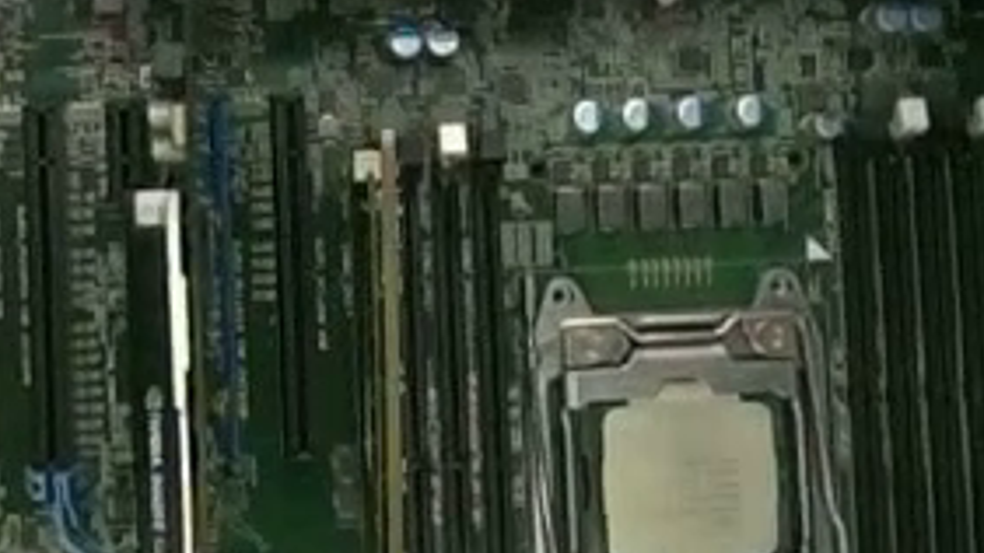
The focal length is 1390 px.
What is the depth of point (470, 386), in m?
0.348
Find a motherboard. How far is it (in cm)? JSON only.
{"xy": [470, 292], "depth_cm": 35.0}
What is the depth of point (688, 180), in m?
0.351
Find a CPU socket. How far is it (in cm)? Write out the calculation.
Location: (681, 456)
Endpoints: (532, 487), (833, 467)
Size in pixels = √((833 − 532)² + (487 − 467)²) = 302 px
True size ≈ 7.6 cm
Depth = focal length × true size / size in pixels = 1390 × 7.6 / 302 = 35.0 cm
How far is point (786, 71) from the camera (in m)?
0.357
